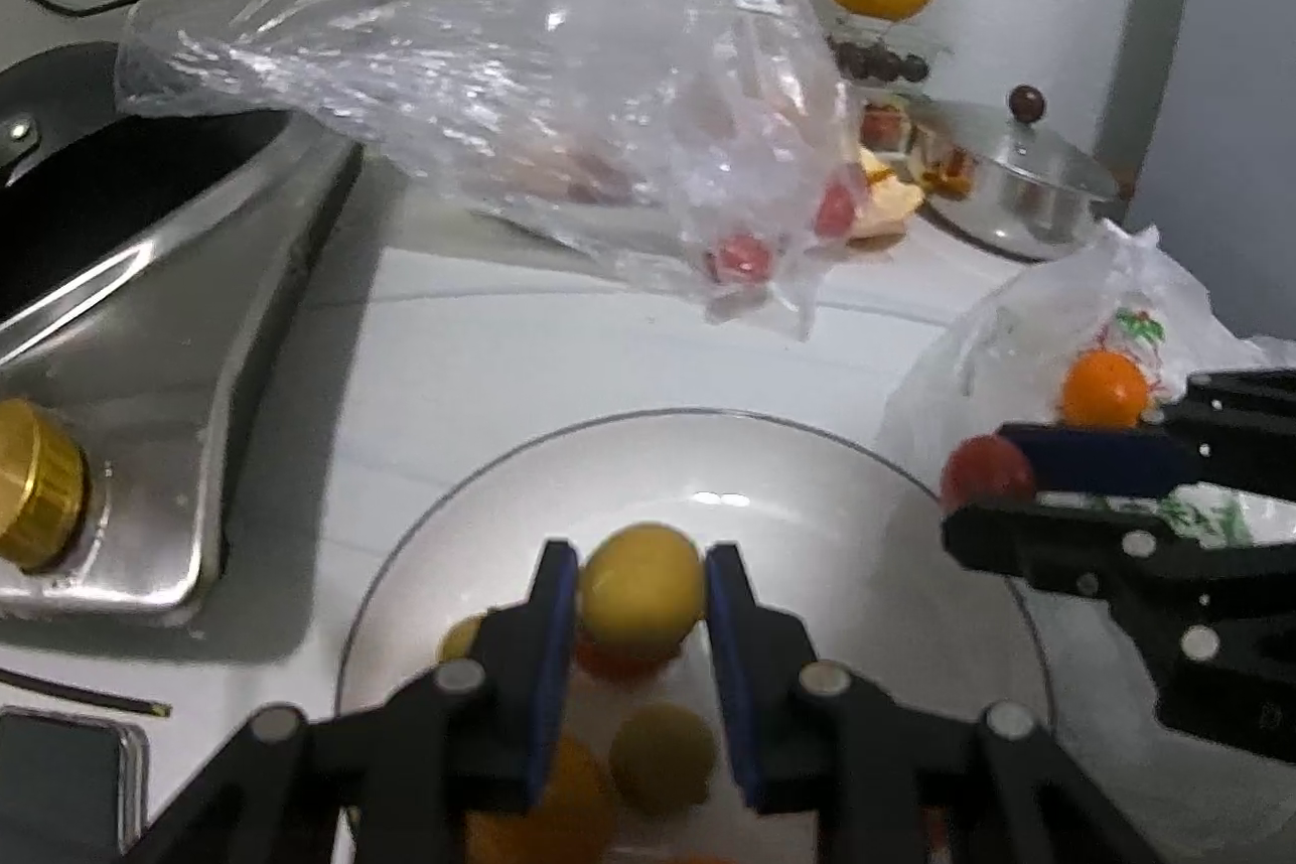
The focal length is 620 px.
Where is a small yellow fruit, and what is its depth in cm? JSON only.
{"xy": [642, 596], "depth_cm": 10.7}
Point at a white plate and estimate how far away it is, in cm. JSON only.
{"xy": [839, 542], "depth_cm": 17.6}
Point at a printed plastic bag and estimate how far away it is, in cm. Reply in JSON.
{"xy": [615, 69], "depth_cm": 23.3}
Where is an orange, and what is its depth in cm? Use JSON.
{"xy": [1107, 392], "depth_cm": 19.9}
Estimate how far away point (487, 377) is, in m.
0.250
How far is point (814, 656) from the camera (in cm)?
8.8
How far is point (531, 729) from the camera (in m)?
0.074
